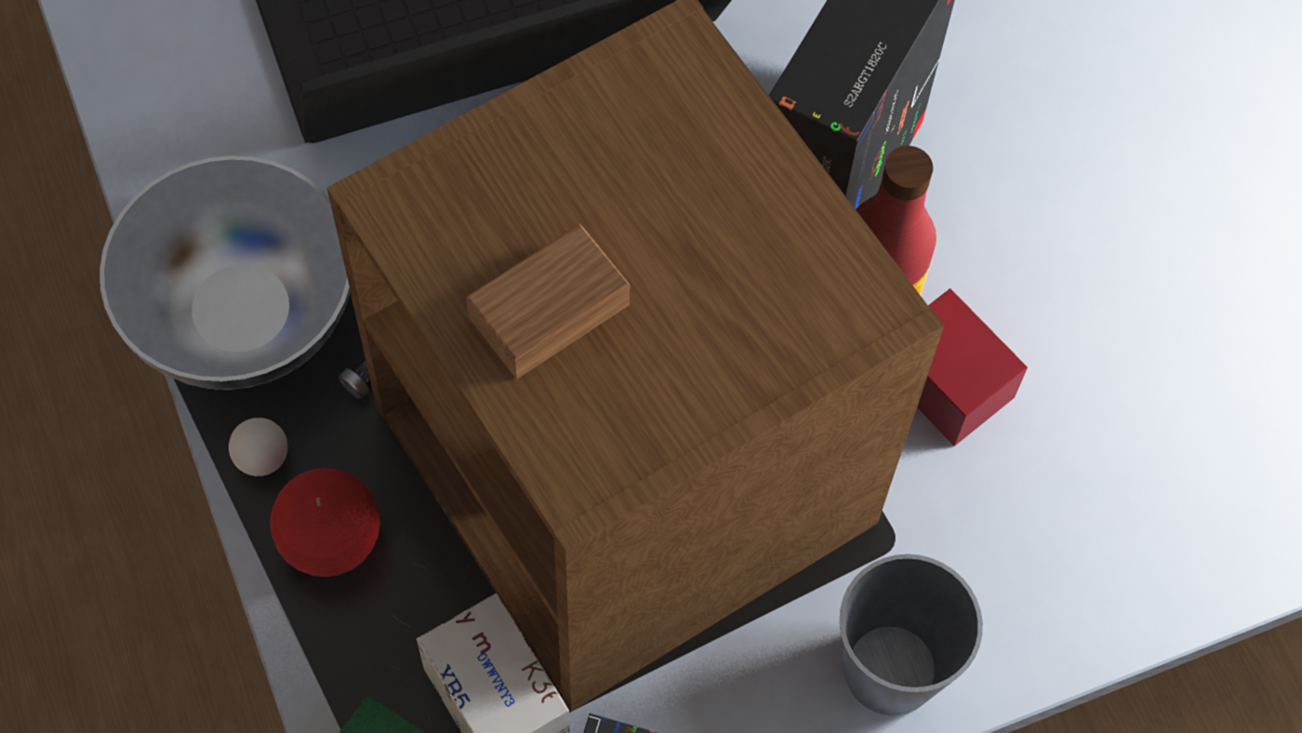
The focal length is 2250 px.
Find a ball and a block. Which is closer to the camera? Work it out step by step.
Ball: at (258, 446), depth ≈ 152.2 cm
Block: at (548, 300), depth ≈ 122.5 cm
Compare the depths: 122.5 < 152.2
Answer: block
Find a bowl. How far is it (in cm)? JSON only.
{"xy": [225, 273], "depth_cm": 161.2}
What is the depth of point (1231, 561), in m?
1.546
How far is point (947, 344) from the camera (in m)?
1.547
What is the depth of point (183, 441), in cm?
231.2
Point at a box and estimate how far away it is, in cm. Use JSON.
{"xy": [967, 372], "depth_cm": 153.8}
